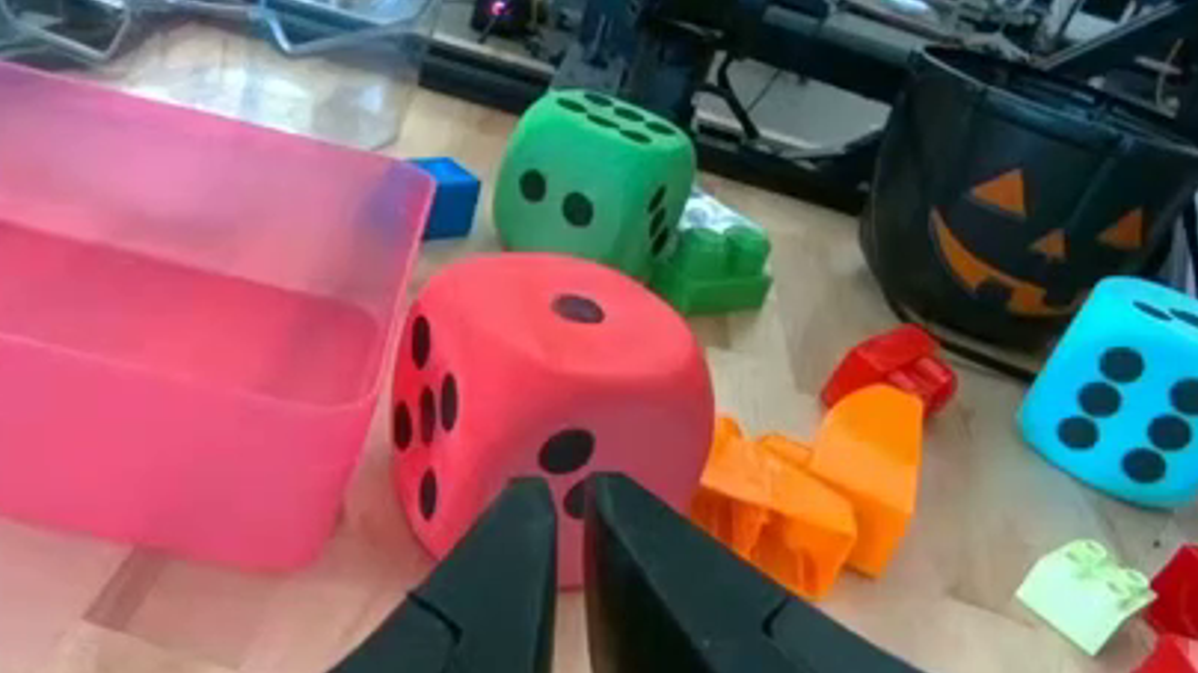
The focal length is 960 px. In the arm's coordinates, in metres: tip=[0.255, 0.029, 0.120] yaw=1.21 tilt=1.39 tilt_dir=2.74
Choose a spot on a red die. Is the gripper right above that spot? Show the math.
Red die: pixel (538, 407)
Where the gripper would land: below the image
Gap right in the image ≈ 0.019 m
Gap up in the image ≈ 0.128 m
Image right, in the arm's axes = (cos(yaw), sin(yaw)) = (cos(1.21), sin(1.21)) = (0.353, 0.936)
Image up, in the arm's axes = (-sin(yaw), cos(yaw)) = (-0.936, 0.353)
Move = gap right * image right + gap up * image up = 0.019 * (0.353, 0.936) + 0.128 * (-0.936, 0.353) = (-0.113, 0.063) m
Target = tip + move = (0.255, 0.029) + (-0.113, 0.063) = (0.142, 0.092) m
Distance to move = sqrt((-0.113)^2 + 0.063^2) = 0.129 m
Lined up (within 0.02 m)? 0.129 >= 0.02, so no
